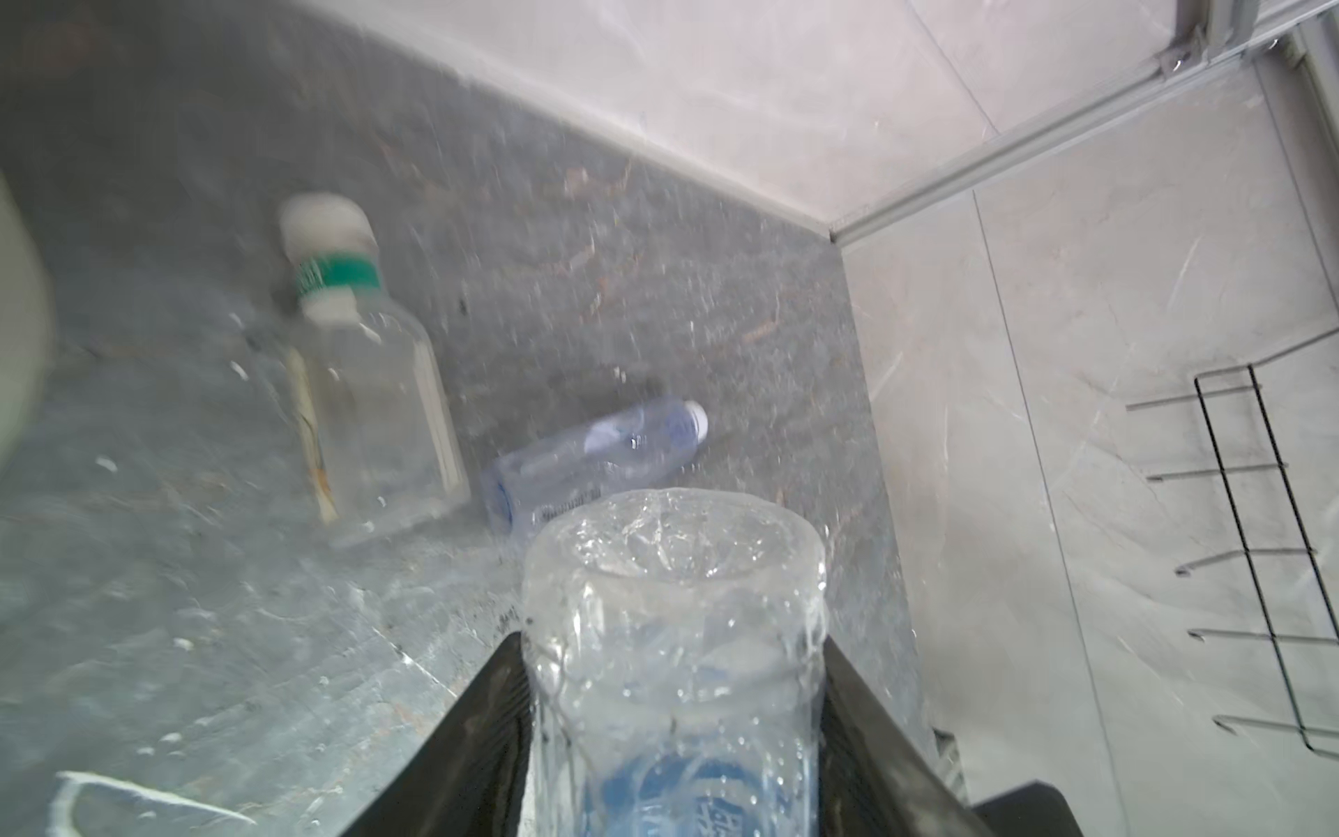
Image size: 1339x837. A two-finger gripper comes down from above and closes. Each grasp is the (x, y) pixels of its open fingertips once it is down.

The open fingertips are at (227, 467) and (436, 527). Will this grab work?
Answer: No

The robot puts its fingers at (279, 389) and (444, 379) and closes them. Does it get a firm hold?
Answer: Yes

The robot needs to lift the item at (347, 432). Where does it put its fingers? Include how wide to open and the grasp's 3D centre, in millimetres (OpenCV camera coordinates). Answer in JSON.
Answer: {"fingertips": [[264, 368], [445, 354]], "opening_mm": 81, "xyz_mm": [-160, -18, 246]}

